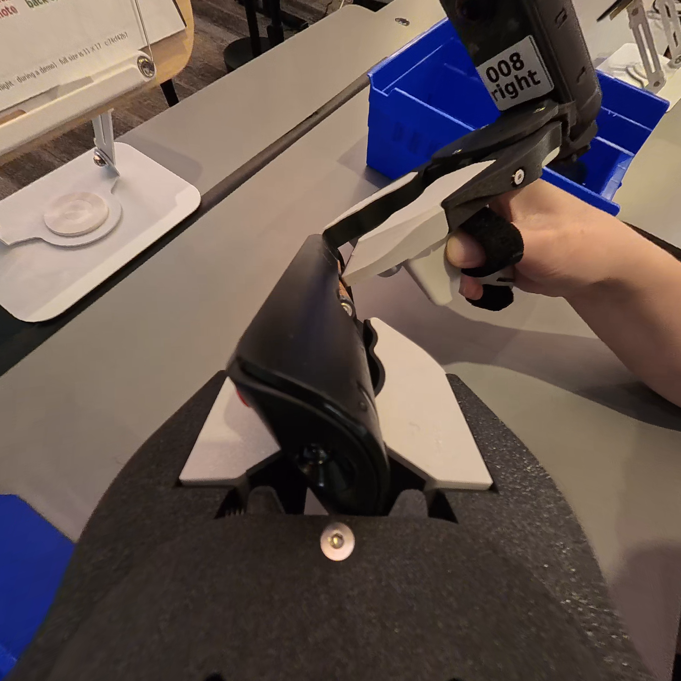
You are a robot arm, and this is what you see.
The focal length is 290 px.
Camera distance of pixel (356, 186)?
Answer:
38.2 centimetres
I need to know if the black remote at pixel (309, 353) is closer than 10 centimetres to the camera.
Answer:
yes
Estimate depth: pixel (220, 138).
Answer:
39.6 centimetres
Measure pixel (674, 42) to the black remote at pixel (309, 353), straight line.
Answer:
106.9 centimetres
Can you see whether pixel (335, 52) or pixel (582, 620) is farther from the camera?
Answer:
pixel (335, 52)
